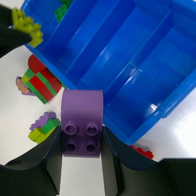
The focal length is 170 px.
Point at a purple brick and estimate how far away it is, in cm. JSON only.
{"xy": [81, 113], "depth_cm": 12.6}
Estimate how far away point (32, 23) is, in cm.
24.3
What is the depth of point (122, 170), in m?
0.067
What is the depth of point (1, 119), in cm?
48.4
